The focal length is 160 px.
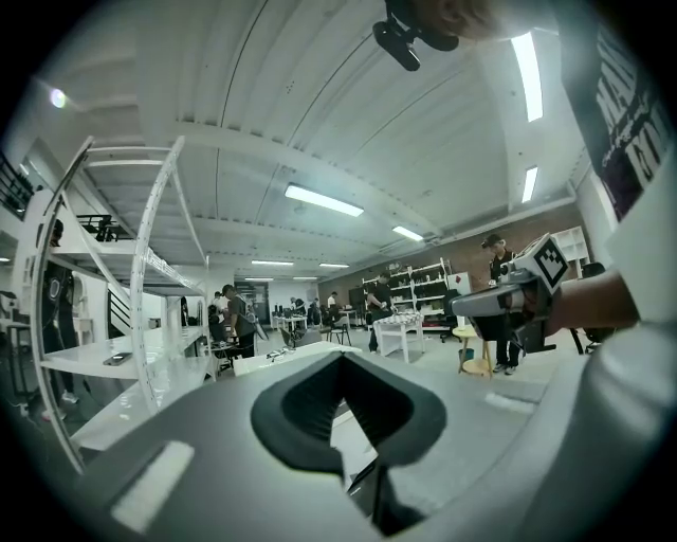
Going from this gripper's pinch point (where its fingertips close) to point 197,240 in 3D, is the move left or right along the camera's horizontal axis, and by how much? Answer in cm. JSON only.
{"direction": "left", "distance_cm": 131.7}

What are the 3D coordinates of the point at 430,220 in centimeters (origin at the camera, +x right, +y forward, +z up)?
(224.5, 357.3, 129.6)

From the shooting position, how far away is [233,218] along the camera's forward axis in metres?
2.666

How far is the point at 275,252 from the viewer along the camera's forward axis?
15.623 ft

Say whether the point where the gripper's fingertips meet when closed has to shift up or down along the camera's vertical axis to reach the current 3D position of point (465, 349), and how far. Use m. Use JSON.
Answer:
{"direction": "down", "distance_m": 0.833}

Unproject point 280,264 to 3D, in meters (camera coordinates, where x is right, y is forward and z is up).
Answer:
(-1.748, 4.512, 0.245)

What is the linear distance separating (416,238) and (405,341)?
7.998 ft

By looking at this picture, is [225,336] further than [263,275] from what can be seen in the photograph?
No

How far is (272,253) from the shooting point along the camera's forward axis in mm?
4800

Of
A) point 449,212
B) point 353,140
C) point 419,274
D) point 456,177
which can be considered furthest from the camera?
point 419,274

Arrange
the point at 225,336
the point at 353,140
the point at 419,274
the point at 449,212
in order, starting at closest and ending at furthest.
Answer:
1. the point at 353,140
2. the point at 225,336
3. the point at 449,212
4. the point at 419,274

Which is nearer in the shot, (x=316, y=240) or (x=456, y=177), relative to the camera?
(x=456, y=177)

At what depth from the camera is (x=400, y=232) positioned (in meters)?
3.287

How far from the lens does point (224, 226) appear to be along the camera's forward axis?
2681mm

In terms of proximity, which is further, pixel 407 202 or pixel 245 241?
pixel 245 241

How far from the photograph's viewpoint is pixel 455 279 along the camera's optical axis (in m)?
3.476

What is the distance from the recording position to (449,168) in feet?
6.096

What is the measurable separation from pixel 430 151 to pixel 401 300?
4000 millimetres

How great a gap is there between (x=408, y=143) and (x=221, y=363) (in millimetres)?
4708

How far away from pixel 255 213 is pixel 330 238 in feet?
6.569

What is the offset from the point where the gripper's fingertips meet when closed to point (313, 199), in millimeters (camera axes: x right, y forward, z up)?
(-354, 1840, 1005)

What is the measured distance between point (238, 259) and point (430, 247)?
6052 mm

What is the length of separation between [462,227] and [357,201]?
3249mm

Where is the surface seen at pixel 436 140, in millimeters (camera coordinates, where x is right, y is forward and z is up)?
(1152, 1406, 1588)

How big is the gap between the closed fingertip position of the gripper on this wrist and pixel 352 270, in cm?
555.9

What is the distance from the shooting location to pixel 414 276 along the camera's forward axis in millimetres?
4426

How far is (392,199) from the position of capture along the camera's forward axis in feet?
8.696
